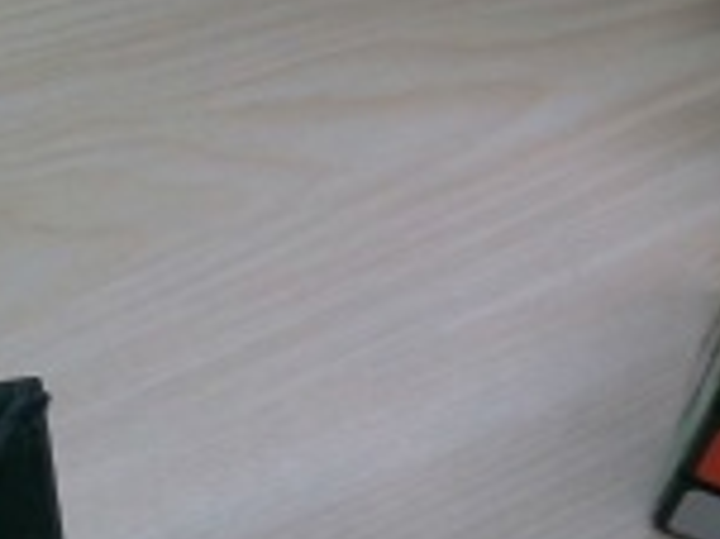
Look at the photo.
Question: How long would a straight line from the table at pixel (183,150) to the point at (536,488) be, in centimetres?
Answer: Around 10 cm.

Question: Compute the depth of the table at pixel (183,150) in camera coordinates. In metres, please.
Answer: Around 0.22 m.

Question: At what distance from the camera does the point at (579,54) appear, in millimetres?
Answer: Around 245 mm.

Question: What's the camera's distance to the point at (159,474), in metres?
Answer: Around 0.17 m.

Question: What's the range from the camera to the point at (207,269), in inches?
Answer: Around 8 in.

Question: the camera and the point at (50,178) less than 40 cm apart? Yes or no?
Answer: Yes.

